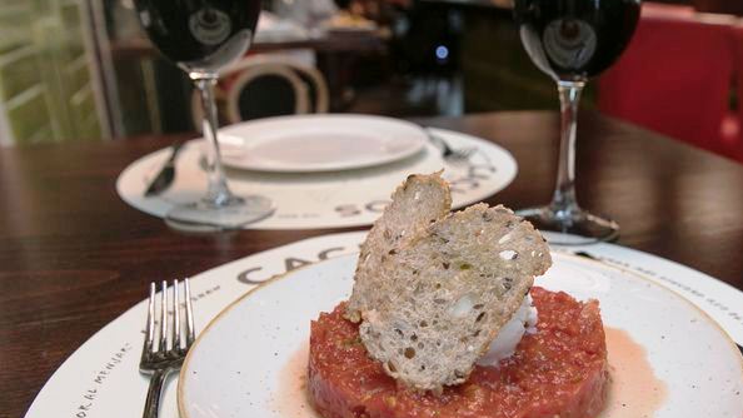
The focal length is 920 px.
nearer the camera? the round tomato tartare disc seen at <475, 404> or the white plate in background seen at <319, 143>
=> the round tomato tartare disc
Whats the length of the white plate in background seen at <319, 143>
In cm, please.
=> about 20.3cm
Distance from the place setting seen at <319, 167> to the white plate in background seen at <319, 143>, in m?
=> about 0.142m
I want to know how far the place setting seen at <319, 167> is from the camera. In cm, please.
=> about 78.3cm
